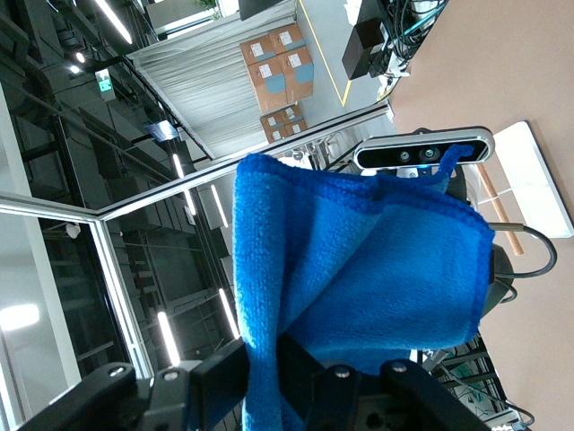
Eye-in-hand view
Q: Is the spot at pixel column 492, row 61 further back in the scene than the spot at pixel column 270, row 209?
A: yes
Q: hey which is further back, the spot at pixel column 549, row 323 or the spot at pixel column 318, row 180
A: the spot at pixel column 549, row 323
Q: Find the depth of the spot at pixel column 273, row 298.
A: around 4.9 inches
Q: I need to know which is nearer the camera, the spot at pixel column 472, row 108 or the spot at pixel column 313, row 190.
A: the spot at pixel column 313, row 190
